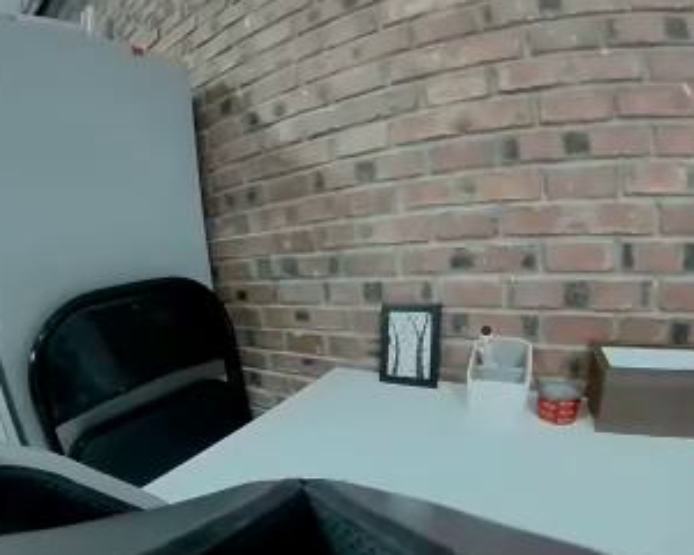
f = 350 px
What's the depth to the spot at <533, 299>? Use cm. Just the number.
51.8

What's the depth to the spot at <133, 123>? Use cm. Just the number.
58.3

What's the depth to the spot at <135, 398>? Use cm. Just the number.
55.2

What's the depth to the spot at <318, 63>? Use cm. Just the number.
62.9

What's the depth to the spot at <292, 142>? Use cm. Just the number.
68.3

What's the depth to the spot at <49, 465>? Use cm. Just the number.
8.2

